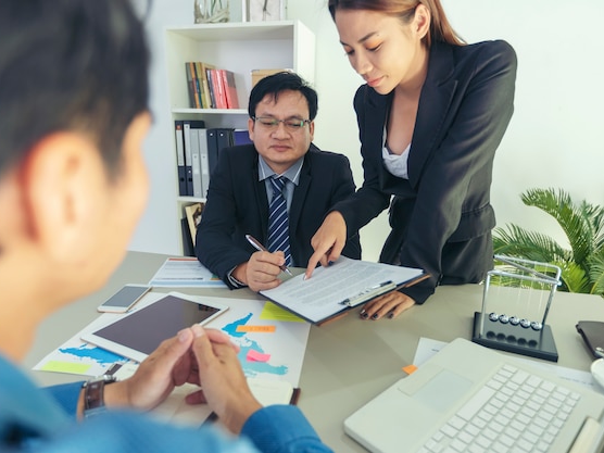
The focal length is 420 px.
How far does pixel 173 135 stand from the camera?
2417 mm

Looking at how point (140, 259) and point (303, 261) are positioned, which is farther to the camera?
point (303, 261)

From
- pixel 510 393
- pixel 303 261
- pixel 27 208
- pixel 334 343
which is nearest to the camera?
pixel 27 208

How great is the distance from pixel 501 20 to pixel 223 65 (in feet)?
5.23

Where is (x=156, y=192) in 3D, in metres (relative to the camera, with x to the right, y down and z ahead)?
(-1.02, -0.24, 2.91)

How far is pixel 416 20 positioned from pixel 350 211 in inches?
21.1

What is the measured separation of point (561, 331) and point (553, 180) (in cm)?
173

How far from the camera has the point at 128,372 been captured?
2.47ft

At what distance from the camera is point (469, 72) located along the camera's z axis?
42.5 inches

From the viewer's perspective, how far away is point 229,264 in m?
1.15

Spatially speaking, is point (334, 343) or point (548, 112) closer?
point (334, 343)

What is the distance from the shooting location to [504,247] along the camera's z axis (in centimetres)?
225

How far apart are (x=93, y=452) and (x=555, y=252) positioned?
8.12 feet

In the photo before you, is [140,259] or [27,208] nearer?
[27,208]

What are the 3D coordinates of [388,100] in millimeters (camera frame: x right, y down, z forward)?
(265, -388, 1300)

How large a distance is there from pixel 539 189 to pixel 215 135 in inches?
72.2

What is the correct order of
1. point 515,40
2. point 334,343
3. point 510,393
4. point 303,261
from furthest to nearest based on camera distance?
point 515,40 → point 303,261 → point 334,343 → point 510,393

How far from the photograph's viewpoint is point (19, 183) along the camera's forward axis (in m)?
0.24

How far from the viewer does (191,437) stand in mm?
264

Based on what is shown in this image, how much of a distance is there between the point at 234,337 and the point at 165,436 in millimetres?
640

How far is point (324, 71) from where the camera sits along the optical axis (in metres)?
2.50

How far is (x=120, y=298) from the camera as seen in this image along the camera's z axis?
104 centimetres

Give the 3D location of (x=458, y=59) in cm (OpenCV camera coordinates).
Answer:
(42, -44, 113)
